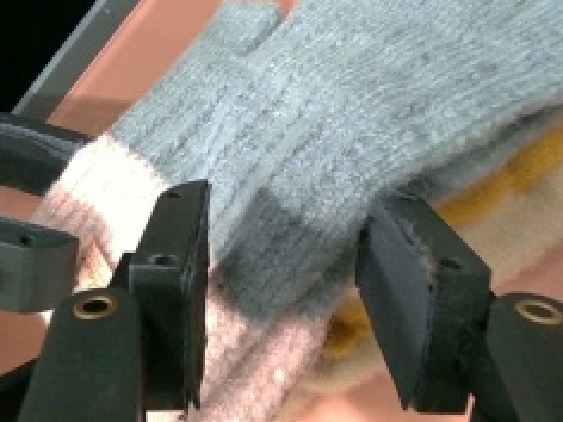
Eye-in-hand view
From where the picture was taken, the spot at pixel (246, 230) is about 11.3 cm away.
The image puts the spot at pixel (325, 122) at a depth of 12.8 cm.
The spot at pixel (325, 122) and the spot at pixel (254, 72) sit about 3.0 cm from each other.
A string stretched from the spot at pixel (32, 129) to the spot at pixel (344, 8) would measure 10.2 cm.
